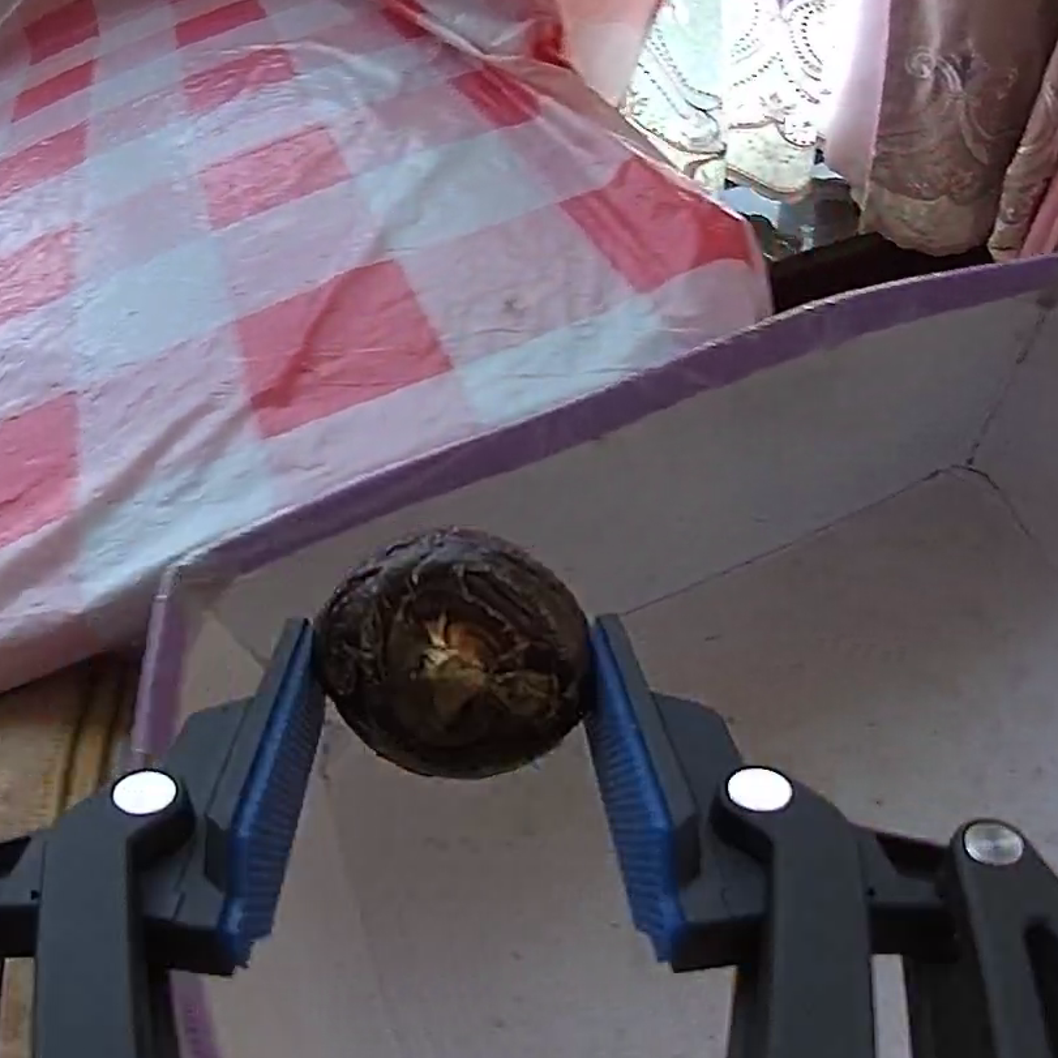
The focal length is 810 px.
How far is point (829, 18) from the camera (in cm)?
88.9
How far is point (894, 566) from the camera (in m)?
0.274
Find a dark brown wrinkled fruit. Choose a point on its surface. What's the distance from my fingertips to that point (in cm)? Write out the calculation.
Where the fingertips would meet: pixel (462, 666), depth ≈ 12.9 cm
Dark brown wrinkled fruit: pixel (448, 647), depth ≈ 10.0 cm
Ahead = object depth - fingertip depth = 10.0 - 12.9 = -2.9 cm
Right of the fingertips ≈ -0.2 cm
Down from the fingertips ≈ -1.1 cm
Straight-line distance = sqrt(ahead^2 + right^2 + down^2) = sqrt((-2.9)^2 + (-0.2)^2 + (-1.1)^2) = 3.1 cm
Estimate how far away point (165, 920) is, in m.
0.061
